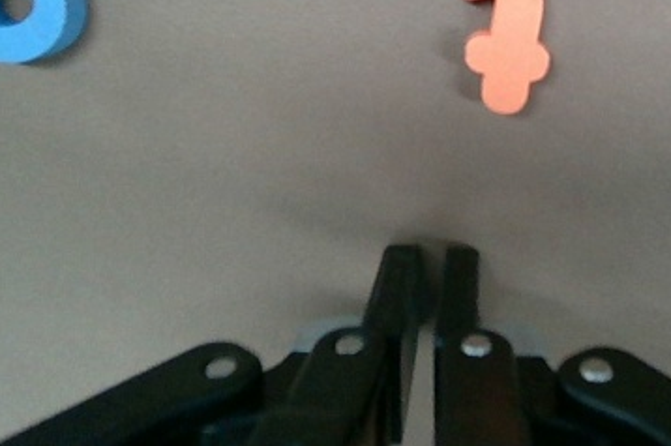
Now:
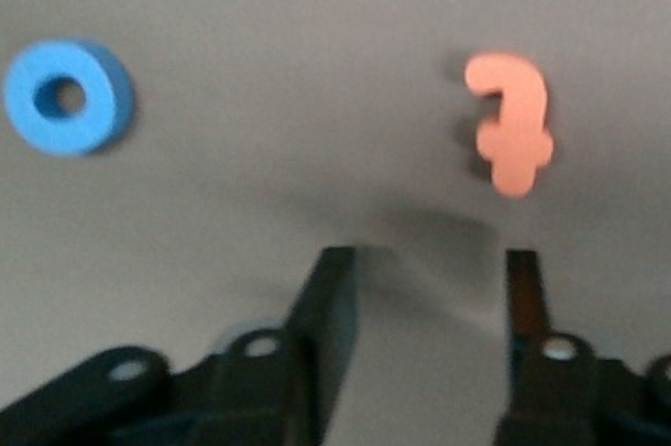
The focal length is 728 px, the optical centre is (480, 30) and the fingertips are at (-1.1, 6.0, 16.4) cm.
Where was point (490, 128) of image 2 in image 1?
[480, 38]
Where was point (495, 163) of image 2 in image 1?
[486, 77]
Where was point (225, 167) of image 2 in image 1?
[190, 82]
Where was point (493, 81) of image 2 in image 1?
out of view
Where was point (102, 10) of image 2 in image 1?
out of view
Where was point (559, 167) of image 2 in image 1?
[555, 85]
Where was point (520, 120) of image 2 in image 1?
[513, 29]
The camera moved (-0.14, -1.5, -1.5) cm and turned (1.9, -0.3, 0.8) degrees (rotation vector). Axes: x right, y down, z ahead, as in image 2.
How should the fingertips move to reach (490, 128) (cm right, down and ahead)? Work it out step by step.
Same point in image 1: (480, 38)
Lens distortion: small
Corrected for the turn = (480, 38) rotated by (-1.9, 0.3, -0.8) degrees = (484, 62)
Shift in y = 62 − 128 = -66 px
Pixels from centre = 62 − 30 = 32 px
Depth = (focal length × move down − pixels from centre × move ahead) / shift = (728 × (-1.5) − 32 × (-1.5)) / (-66) = (-1092 − (-48)) / (-66) = -1044 / (-66) = 15.8 cm
Right of the camera = (x − centre x) × depth / focal length = (490 − 480) × 15.8 / 728 = 0.2 cm
Down from the camera = (y − centre y) × depth / focal length = (128 − 30) × 15.8 / 728 = 2.1 cm
From the fingertips = (right, down, depth) − fingertips = (0.2, 2.1, 15.8) − (-1.1, 6.0, 16.4) = (1.3, -3.9, -0.6) cm
Between the fingers? no
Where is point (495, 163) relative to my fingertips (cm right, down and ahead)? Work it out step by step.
Same point in image 1: (486, 77)
Lens distortion: small
Corrected for the turn = (486, 77) rotated by (-1.9, 0.3, -0.8) degrees = (491, 101)
Shift in y = 101 − 163 = -62 px
Pixels from centre = 101 − 30 = 71 px
Depth = (focal length × move down − pixels from centre × move ahead) / shift = (728 × (-1.5) − 71 × (-1.5)) / (-62) = (-1092 − (-106.5)) / (-62) = -985.5 / (-62) = 15.9 cm
Right of the camera = (x − centre x) × depth / focal length = (495 − 480) × 15.9 / 728 = 0.3 cm
Down from the camera = (y − centre y) × depth / focal length = (163 − 30) × 15.9 / 728 = 2.9 cm
From the fingertips = (right, down, depth) − fingertips = (0.3, 2.9, 15.9) − (-1.1, 6.0, 16.4) = (1.4, -3.1, -0.5) cm
Between the fingers? no
